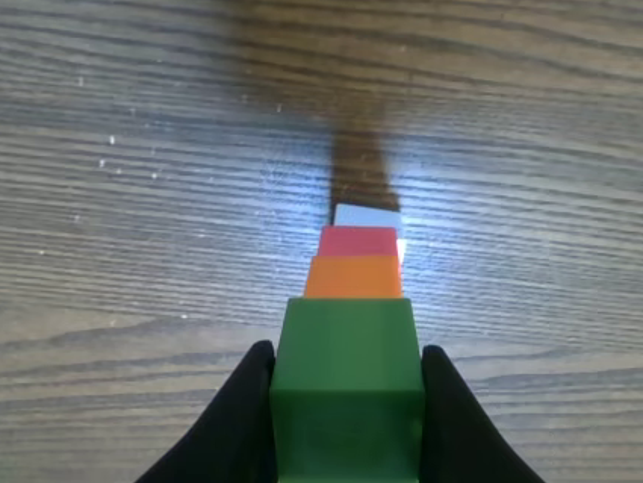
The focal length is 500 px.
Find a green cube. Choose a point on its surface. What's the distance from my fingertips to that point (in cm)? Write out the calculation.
Where the fingertips would meet: pixel (355, 371), depth ≈ 9.9 cm
Green cube: pixel (347, 382), depth ≈ 7.8 cm
Ahead = object depth - fingertip depth = 7.8 - 9.9 = -2.1 cm
Right of the fingertips ≈ -0.1 cm
Down from the fingertips ≈ -0.5 cm
Distance = sqrt(ahead^2 + right^2 + down^2) = sqrt((-2.1)^2 + (-0.1)^2 + (-0.5)^2) = 2.2 cm
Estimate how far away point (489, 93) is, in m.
0.179
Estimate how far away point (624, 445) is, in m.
0.243
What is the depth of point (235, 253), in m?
0.205
